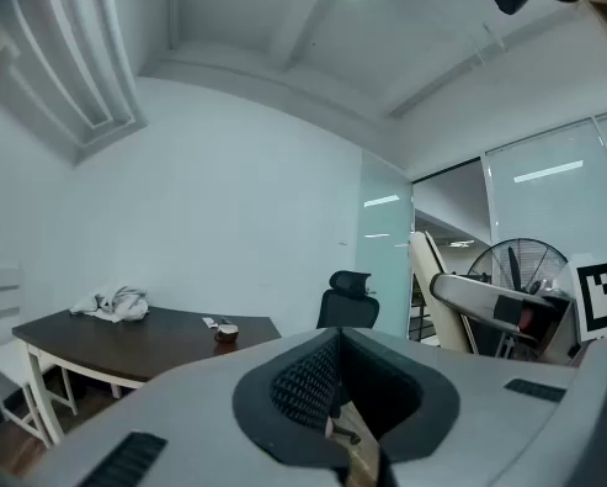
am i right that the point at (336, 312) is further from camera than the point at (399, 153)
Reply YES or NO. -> NO
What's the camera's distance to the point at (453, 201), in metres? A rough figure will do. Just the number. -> 2.0
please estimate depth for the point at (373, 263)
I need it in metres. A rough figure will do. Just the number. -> 1.9
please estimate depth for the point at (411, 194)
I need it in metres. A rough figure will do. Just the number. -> 2.3
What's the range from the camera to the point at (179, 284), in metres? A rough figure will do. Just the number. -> 1.3
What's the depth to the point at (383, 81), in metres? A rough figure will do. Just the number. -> 2.1
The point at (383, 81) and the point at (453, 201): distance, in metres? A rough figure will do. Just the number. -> 2.1
